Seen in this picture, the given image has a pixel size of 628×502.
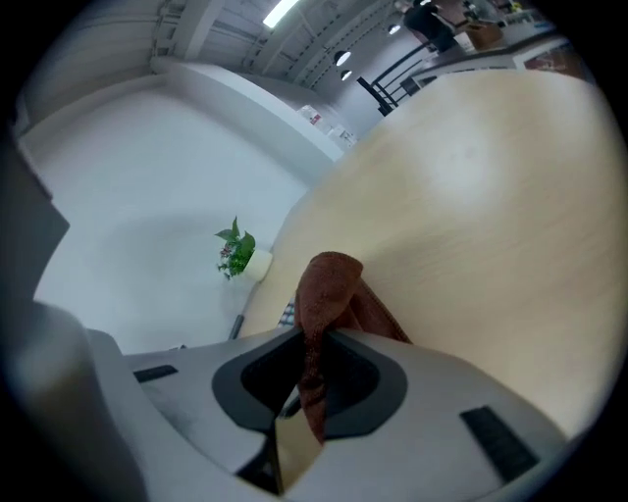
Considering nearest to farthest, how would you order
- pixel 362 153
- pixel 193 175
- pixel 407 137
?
pixel 407 137 → pixel 362 153 → pixel 193 175

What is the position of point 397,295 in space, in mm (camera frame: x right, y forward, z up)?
(75, 116, -40)

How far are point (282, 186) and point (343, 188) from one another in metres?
0.74

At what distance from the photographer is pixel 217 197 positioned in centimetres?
65.2

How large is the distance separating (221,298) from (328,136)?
1.87 metres

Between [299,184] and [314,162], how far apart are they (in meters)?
0.24

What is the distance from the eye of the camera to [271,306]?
13.01 inches

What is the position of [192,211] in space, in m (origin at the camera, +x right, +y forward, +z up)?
(-0.547, 0.551, 0.179)

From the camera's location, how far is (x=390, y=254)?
0.483 ft

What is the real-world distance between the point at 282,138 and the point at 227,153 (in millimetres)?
463

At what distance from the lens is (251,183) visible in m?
0.82

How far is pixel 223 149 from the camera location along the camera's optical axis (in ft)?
2.55

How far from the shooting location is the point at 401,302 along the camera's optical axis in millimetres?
110

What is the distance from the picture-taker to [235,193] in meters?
0.73

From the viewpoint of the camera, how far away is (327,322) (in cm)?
9.6

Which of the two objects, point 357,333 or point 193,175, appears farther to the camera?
point 193,175

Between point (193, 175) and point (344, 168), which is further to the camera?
point (193, 175)

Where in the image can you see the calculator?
[287, 313]

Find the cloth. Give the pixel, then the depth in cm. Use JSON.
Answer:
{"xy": [329, 285], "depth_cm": 10.4}
